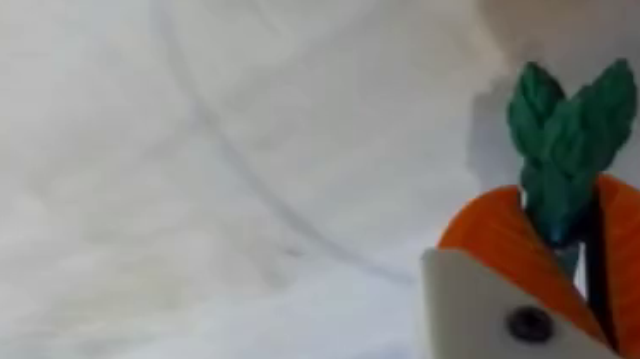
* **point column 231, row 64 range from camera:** 26.6 centimetres
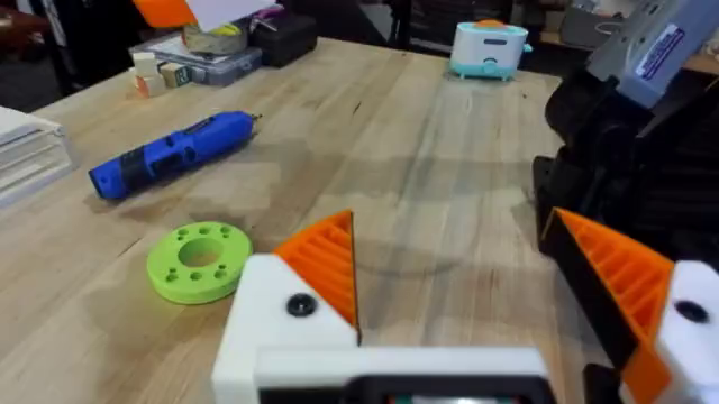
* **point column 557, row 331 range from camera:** 34.7 centimetres
